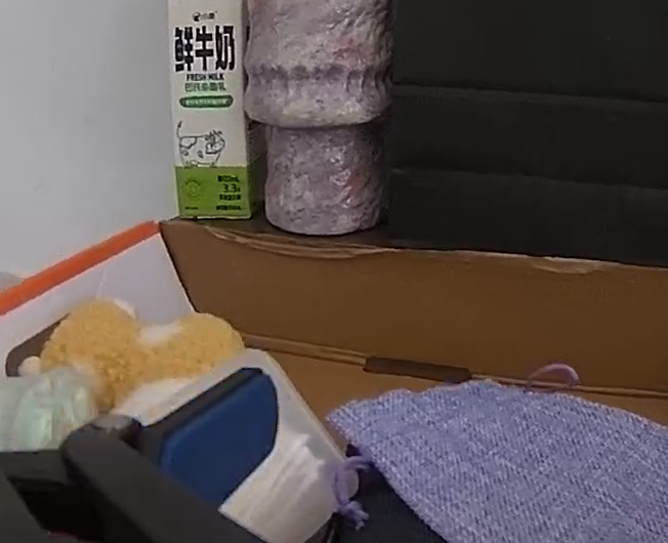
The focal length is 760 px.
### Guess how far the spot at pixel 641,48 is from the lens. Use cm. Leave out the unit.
48.2

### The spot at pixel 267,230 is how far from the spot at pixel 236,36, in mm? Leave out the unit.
172

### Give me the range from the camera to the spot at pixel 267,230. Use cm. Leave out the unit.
67.8

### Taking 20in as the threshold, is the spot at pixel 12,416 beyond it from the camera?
No

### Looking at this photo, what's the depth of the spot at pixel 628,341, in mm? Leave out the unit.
358

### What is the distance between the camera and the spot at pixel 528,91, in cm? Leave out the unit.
53.2

